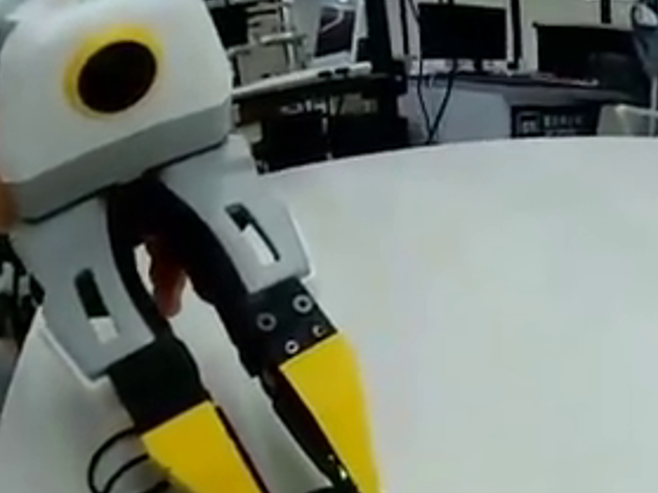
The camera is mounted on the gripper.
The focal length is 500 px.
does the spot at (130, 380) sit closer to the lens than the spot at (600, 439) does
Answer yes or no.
yes
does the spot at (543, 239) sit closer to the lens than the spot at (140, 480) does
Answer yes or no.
no
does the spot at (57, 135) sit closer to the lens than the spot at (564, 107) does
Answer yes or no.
yes
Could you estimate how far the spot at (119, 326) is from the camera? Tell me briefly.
Close to 5.1 in.
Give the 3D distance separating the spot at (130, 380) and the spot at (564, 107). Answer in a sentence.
That's roughly 89.3 in.
